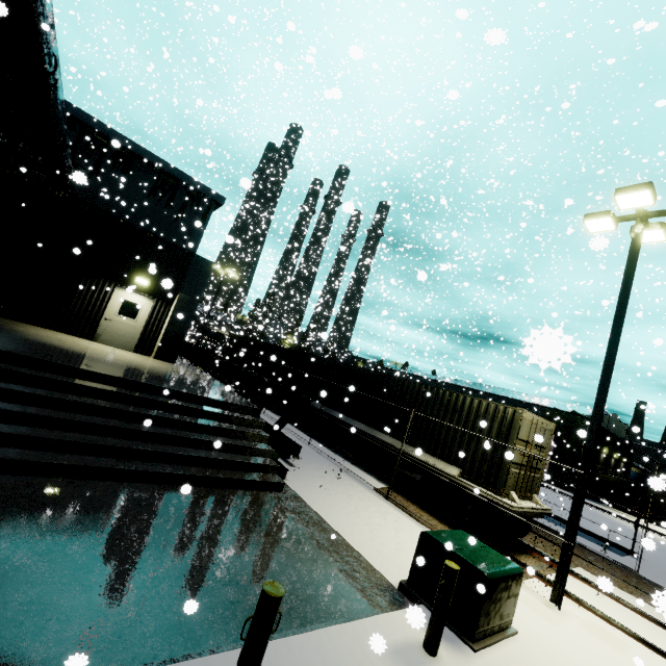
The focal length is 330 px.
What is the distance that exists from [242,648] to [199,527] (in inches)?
133

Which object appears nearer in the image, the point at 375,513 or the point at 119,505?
the point at 119,505

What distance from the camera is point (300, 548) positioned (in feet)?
20.5

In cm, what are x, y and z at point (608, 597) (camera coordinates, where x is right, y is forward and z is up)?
(736, 891, -708)

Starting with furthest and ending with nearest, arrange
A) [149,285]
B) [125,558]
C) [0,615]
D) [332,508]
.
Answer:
[149,285] > [332,508] > [125,558] > [0,615]

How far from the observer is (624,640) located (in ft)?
22.6

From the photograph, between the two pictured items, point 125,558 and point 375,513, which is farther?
point 375,513

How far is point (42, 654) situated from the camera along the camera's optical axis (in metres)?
3.03

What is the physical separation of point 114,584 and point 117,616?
50cm

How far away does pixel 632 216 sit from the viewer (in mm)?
8867

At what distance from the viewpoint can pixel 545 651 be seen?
18.2ft

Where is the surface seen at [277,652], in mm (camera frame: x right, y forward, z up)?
(-632, 3781, -3634)

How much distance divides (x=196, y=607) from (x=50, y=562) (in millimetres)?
2766

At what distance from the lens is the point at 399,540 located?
8383 mm

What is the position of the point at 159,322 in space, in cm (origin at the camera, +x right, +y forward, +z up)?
(-770, 1480, 49)

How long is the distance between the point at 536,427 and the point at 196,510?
993 cm

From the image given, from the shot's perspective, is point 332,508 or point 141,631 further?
point 332,508

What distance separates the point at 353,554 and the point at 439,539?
1883 mm

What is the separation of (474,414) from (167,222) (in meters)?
29.1

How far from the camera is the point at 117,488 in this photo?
20.3 feet

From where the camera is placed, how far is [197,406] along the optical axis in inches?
370

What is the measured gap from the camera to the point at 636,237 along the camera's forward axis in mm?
8617

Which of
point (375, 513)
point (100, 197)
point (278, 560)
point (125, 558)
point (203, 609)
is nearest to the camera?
point (203, 609)
